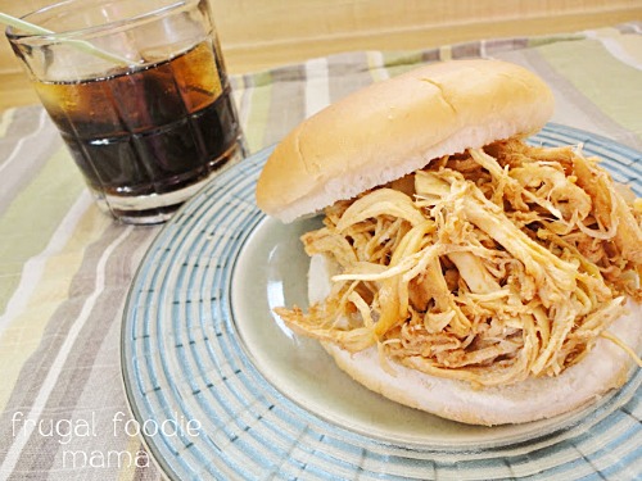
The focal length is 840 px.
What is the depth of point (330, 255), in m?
0.31
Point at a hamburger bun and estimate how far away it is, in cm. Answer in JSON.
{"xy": [399, 132], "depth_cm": 27.5}
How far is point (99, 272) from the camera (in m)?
0.35
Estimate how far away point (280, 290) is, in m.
0.32
